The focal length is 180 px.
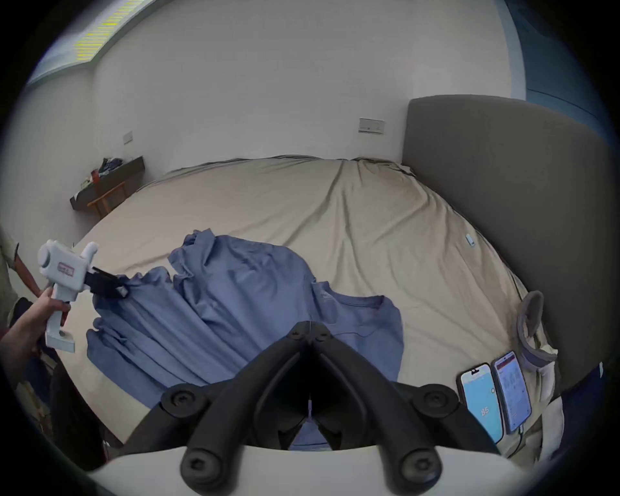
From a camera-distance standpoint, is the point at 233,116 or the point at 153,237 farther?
the point at 233,116

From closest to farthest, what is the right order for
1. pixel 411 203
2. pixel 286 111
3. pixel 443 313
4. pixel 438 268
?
pixel 443 313 → pixel 438 268 → pixel 411 203 → pixel 286 111

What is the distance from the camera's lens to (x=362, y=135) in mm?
1081

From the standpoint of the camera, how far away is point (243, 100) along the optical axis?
37.09 inches

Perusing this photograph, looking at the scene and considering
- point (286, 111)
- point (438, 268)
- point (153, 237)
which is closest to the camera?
point (438, 268)

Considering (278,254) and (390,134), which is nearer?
(278,254)

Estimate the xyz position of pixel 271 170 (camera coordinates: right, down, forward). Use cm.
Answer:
(-21.4, -43.7, 95.1)

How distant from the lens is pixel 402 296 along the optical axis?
0.308m

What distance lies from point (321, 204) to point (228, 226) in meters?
0.298

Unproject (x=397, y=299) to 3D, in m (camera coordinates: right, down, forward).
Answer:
(0.159, 0.093, 0.304)

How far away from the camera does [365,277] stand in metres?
0.349

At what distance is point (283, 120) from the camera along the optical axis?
1.050 metres

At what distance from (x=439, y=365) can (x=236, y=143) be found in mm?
1536

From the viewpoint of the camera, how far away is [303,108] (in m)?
0.990

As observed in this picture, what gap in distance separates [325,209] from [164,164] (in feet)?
5.366

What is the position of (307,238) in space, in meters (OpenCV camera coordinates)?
(-0.006, -0.025, 0.449)

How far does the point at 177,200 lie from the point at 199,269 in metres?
0.604

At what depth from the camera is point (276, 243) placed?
1.407 feet

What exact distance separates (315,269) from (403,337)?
8.22 inches

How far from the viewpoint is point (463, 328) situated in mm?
238

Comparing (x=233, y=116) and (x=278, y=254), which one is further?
(x=233, y=116)

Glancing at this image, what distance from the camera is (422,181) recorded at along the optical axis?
0.868m

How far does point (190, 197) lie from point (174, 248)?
0.410 metres
